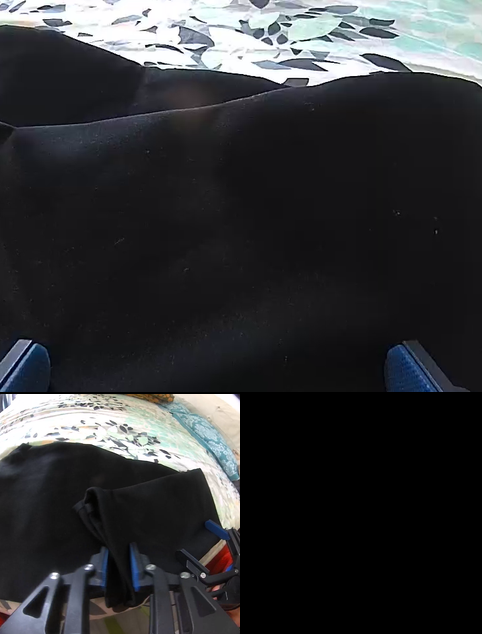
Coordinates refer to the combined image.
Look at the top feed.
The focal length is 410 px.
**If you stretched a string from the black pants located at (209, 236) straight to pixel (308, 83), how long would it be?
1: 7.8 centimetres
2: 13.0 centimetres**
2

**Tell me how far into the scene pixel (449, 129) sits, measured from the camera.
1: 12.3 centimetres
2: 21.6 centimetres**
1

**Camera-to-black pants located at (209, 236) range?
1: 13.4 centimetres
2: 19.2 centimetres**
1

**Distance of pixel (235, 308) from the lens?
1: 7.3 centimetres
2: 4.4 centimetres
3: 12.0 centimetres**
3

